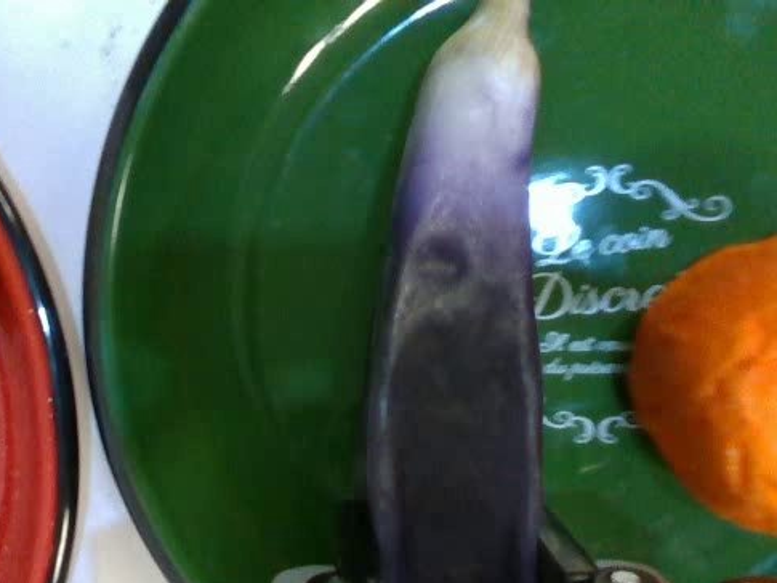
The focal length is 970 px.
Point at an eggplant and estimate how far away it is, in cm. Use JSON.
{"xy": [454, 399], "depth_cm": 16.2}
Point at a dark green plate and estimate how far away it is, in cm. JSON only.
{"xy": [244, 196], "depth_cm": 23.0}
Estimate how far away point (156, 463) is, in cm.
22.6
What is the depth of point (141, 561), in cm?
25.8
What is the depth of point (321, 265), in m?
0.234
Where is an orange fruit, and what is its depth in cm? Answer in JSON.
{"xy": [704, 361], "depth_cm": 19.4}
